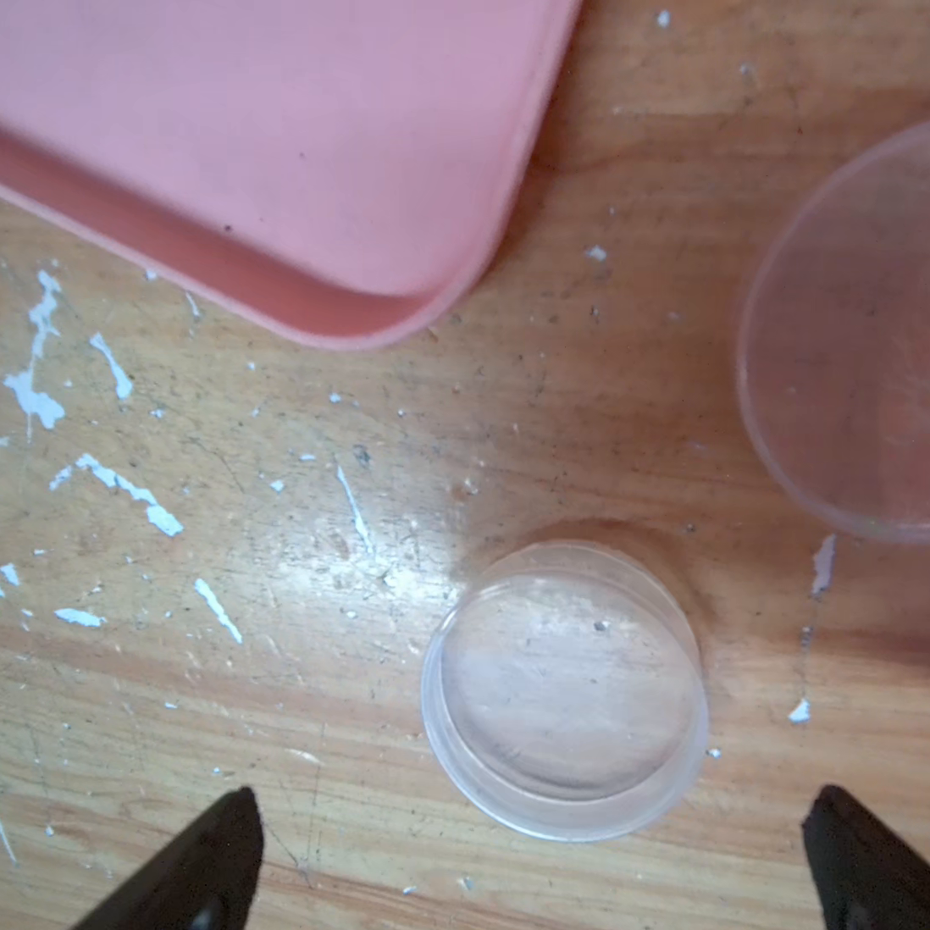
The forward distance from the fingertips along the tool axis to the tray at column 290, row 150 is 3 inches.
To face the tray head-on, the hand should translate 2 inches to the left and 4 inches up.
